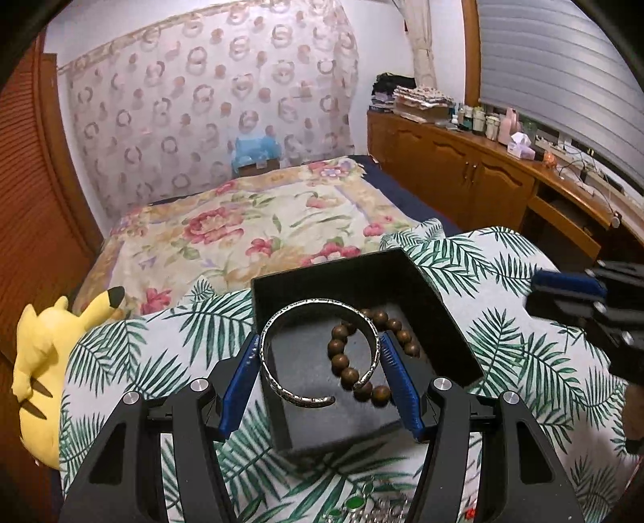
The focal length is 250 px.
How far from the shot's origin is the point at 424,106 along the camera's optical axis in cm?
119.3

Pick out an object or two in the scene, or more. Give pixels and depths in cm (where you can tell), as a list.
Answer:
- cream floral quilt [250,225]: 88.5 cm
- green stone [353,501]
- long wooden sideboard [463,173]: 115.4 cm
- brown wooden bead bracelet [350,374]
- open silver cuff bangle [274,354]
- grey roller blind [564,68]

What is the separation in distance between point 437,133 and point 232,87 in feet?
4.771

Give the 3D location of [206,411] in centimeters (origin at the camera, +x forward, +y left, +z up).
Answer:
(6.4, 3.7, -4.4)

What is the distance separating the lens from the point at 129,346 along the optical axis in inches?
7.93

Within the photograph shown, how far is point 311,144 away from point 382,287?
1.917 meters

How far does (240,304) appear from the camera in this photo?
0.787 feet

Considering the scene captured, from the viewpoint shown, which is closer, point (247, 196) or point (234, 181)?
point (247, 196)

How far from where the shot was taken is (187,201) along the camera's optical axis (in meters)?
1.097

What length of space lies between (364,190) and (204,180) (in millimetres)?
1351

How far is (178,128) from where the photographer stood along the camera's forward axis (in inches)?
53.67

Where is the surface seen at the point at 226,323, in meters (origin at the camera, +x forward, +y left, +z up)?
(0.224, 0.092, -0.047)

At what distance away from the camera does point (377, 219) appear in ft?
2.816

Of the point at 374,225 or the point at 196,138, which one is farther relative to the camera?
the point at 196,138

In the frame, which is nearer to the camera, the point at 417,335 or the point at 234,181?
the point at 417,335

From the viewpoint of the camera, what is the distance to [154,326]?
221 mm

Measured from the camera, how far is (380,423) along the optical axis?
15.0cm

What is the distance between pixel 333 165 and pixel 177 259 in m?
0.943
